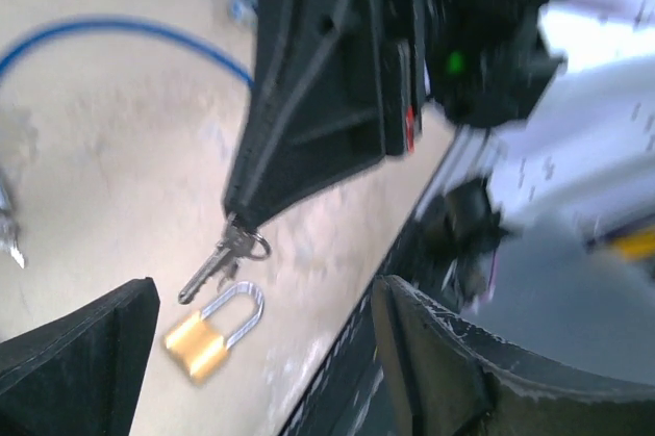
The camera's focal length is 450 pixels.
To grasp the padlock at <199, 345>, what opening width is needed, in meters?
0.052 m
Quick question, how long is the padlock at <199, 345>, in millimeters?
121 mm
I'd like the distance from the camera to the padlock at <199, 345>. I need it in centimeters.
44.7 cm
